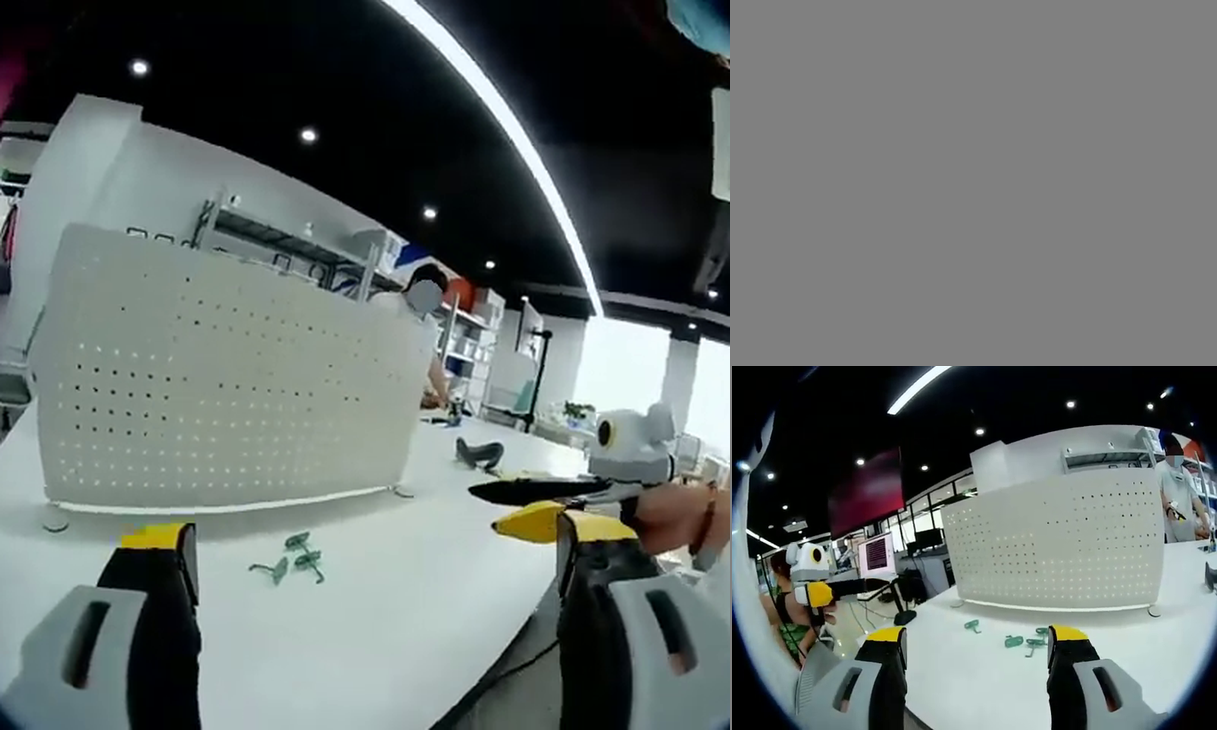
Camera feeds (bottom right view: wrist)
Is the white table at (982,684) located more distant from the camera compared to the perforated mounting plate at (1058,544)? Answer yes or no.
no
Is the point at (842,594) located more distant from the camera compared to the point at (1101,529)? Answer yes or no.
no
Is the point at (879,581) located more distant from the camera compared to the point at (1101,569)? Answer yes or no.
no
Is the point at (1004,522) located more distant from the camera compared to the point at (986,476)? Answer yes or no.
no
Checking: how far is the point at (991,556) from my camera right now in cm?
50.1cm
How far is the perforated mounting plate at (1058,544) away from the white table at (982,684) in cm?
36.6cm
